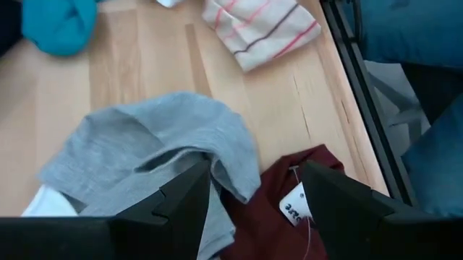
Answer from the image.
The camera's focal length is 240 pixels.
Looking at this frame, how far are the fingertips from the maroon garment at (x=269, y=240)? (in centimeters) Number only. 6.7
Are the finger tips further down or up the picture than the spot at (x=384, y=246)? up
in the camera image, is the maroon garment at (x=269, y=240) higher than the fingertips no
